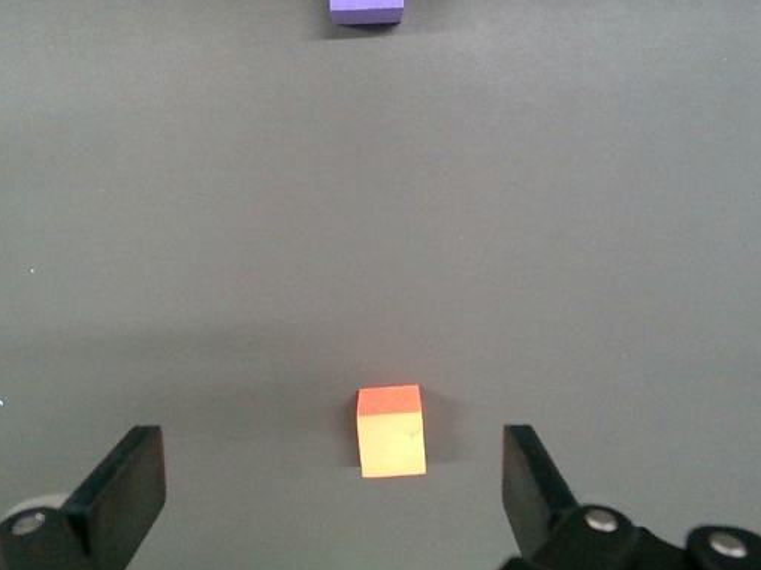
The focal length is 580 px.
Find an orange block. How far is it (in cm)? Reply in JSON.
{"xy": [387, 410], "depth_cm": 53.9}
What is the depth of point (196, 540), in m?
0.627
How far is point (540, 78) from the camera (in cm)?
53.0
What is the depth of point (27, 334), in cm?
59.2
